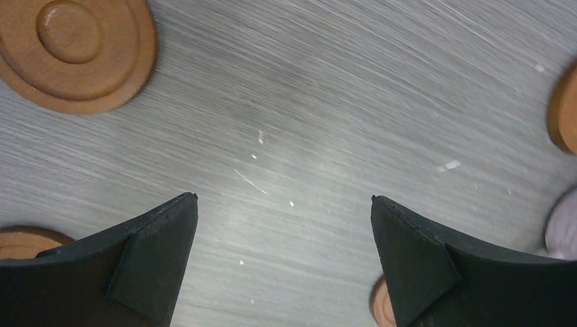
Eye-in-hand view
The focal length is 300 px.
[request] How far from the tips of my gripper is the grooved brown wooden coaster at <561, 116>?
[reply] From the end effector fingertips to the grooved brown wooden coaster at <561, 116> it is 30.8 centimeters.
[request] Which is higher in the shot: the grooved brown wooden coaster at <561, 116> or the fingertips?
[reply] The grooved brown wooden coaster at <561, 116> is higher in the shot.
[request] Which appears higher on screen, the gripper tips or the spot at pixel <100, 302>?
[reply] The gripper tips are higher in the 2D image.
